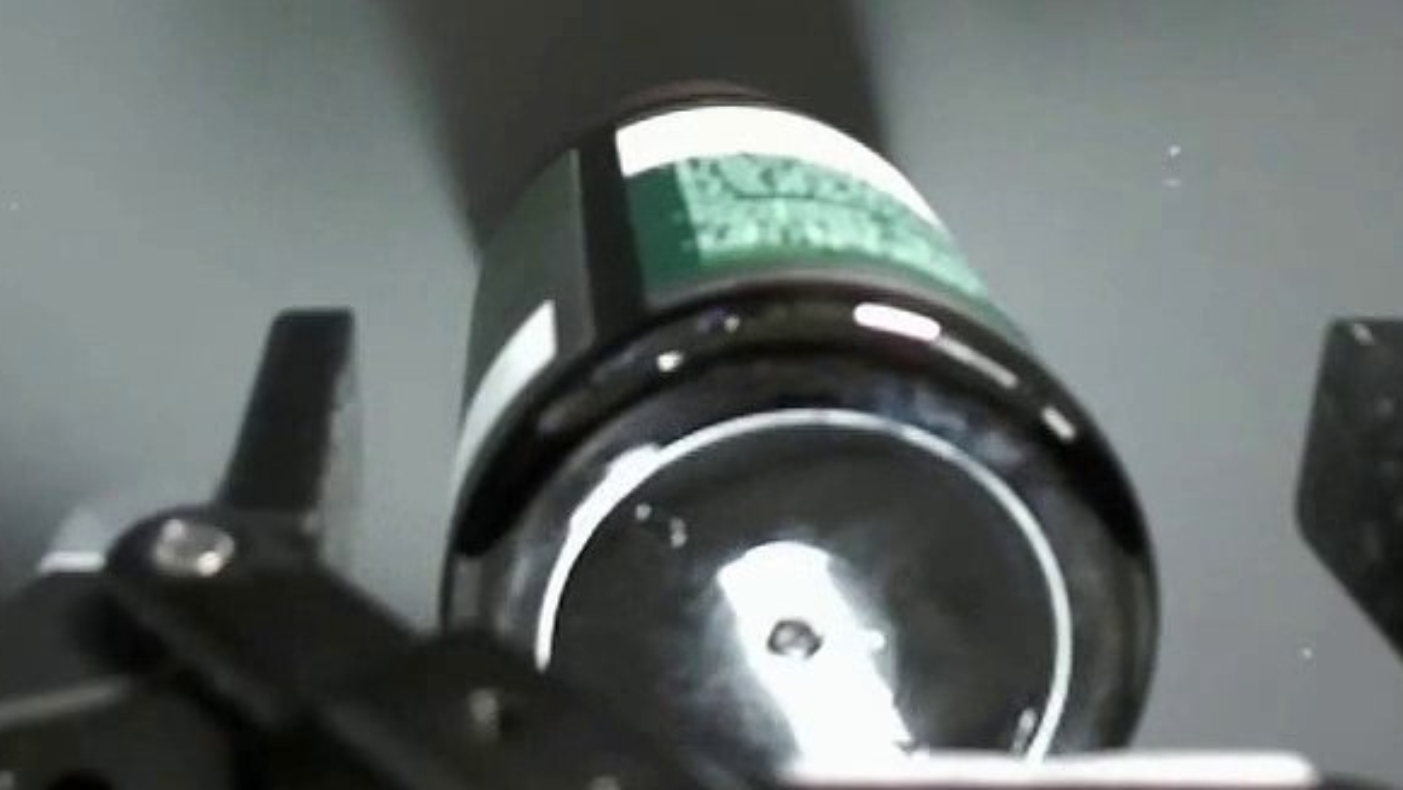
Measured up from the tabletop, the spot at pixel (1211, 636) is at 0.0 cm.
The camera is 25.4 cm above the tabletop.
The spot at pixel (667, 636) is 11.0 cm above the tabletop.
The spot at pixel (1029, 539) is 10.9 cm above the tabletop.
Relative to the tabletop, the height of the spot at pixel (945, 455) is 11.0 cm.
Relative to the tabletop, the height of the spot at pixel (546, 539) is 10.8 cm.
